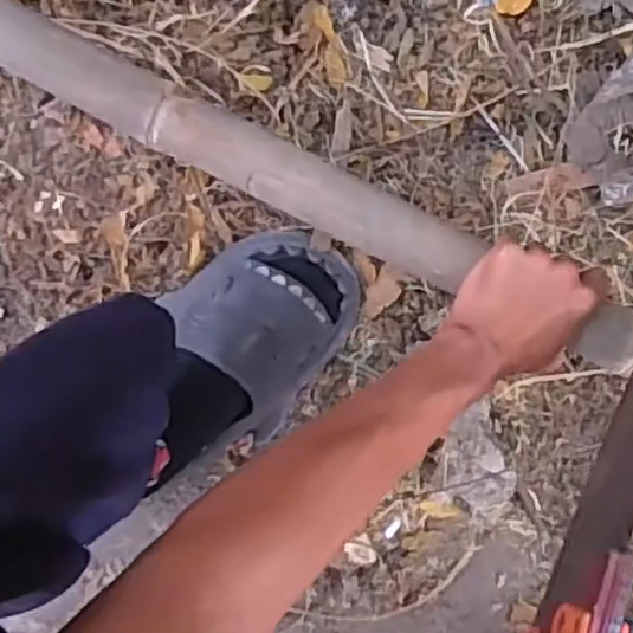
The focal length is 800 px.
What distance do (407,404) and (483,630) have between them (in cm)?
39.2

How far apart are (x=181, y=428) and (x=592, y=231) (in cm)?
37.7

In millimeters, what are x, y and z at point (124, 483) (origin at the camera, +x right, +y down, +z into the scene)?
(-121, 107, 565)

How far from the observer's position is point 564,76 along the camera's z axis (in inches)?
26.00

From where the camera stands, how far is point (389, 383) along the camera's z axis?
497 millimetres

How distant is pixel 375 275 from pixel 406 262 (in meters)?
0.135

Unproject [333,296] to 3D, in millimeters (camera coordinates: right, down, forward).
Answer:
(18, -19, 711)

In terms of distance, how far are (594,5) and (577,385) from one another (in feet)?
1.103

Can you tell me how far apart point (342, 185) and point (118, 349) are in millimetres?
196

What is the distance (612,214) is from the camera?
0.659 metres

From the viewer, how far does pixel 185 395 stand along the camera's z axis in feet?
2.200

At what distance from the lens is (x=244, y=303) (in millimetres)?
687

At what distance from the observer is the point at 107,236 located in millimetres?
739

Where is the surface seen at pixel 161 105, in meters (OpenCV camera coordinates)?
(-0.110, -0.155, 0.597)

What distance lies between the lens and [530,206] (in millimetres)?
675

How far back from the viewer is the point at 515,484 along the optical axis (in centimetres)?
74.9

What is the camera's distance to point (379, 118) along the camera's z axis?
0.700 m
